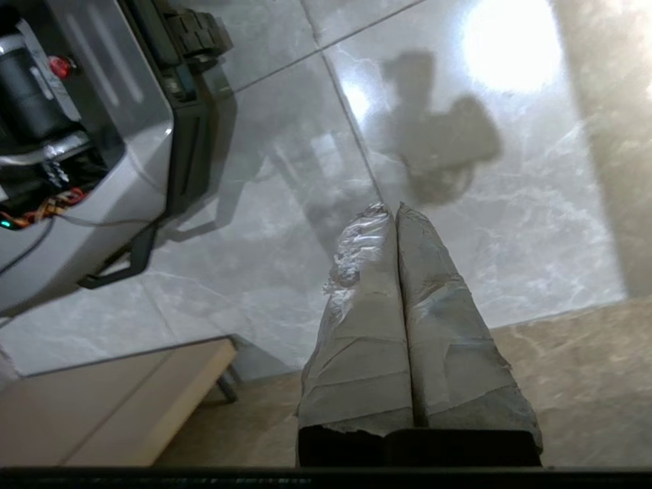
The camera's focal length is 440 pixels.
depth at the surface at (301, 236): 86.1 cm
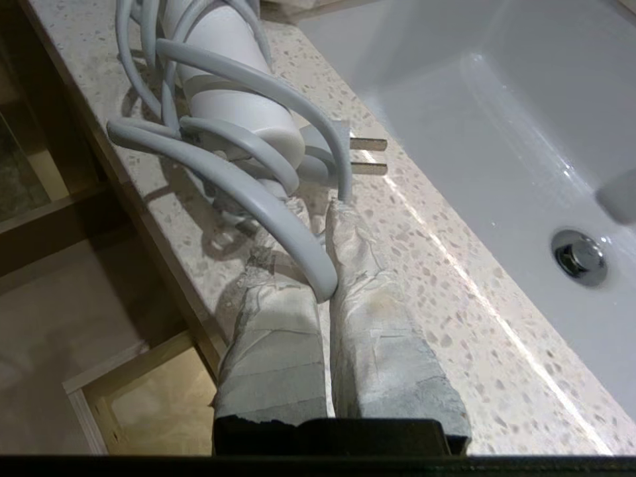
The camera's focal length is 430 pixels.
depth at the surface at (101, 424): 55.9 cm
